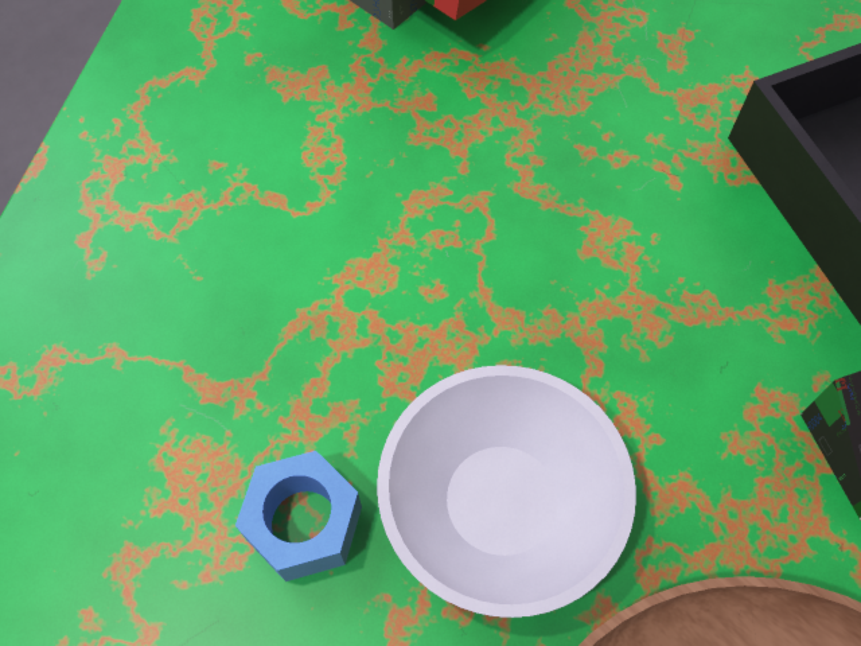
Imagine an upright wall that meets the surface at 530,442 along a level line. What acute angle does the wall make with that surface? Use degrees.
49

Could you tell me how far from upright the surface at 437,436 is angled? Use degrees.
46

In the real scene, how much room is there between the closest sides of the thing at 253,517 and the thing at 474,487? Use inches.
0.4

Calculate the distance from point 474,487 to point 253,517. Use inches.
3.2

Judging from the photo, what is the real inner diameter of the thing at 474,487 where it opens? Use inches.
3.2

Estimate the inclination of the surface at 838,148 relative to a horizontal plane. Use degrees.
0

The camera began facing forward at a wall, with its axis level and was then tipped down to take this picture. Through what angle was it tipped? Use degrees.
63

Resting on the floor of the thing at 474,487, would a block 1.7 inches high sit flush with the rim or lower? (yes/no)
No.

